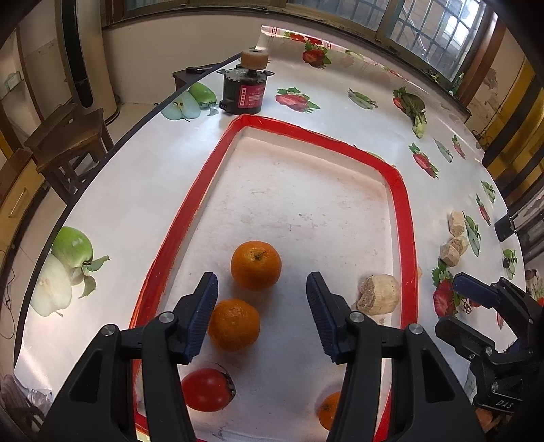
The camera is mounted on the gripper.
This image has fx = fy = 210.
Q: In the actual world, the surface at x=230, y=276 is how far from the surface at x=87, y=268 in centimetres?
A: about 12.6 centimetres
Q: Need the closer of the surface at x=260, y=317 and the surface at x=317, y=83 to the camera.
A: the surface at x=260, y=317
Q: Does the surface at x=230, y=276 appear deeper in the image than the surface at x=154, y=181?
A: nope
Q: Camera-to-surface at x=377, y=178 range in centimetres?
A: about 23.0 centimetres
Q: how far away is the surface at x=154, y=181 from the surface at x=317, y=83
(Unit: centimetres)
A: about 38.9 centimetres
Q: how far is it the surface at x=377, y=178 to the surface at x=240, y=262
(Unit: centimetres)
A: about 20.4 centimetres
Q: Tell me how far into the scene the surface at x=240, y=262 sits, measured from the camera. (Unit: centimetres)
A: about 13.5 centimetres
